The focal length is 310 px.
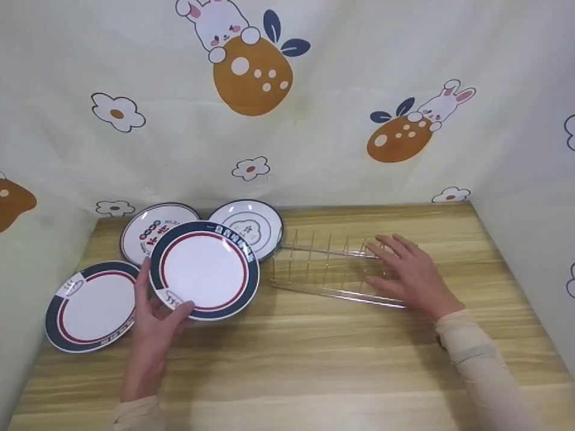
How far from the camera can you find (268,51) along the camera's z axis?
46.4cm

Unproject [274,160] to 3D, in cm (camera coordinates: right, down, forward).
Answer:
(-2.9, -12.4, 70.8)

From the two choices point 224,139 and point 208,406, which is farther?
point 224,139

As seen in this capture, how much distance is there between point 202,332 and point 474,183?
0.735 m

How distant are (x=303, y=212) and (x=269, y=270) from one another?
199 millimetres

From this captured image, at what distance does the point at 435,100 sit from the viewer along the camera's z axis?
56.6 centimetres

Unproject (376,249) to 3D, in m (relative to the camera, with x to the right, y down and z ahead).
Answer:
(0.179, 0.067, 0.628)

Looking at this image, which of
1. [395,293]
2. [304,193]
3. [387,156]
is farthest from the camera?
[304,193]

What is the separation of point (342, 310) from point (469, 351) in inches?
9.19

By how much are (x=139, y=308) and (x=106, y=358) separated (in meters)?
0.211

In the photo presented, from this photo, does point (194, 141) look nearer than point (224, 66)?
No

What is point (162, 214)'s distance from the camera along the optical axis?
811mm

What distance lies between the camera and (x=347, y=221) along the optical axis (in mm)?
805

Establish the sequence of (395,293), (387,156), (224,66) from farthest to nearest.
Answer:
(387,156) > (395,293) > (224,66)

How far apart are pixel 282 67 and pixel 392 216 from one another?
0.496 metres

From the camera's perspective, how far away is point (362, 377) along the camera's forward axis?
0.571 m

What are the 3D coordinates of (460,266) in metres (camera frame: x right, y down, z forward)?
(0.396, 0.115, 0.720)

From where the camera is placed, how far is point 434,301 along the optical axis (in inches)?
21.43

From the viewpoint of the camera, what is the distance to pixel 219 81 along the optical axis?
51.1 centimetres

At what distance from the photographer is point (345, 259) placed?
28.84 inches

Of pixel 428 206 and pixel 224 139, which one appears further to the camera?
pixel 428 206

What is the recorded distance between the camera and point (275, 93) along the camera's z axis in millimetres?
516

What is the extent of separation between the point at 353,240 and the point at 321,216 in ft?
0.368
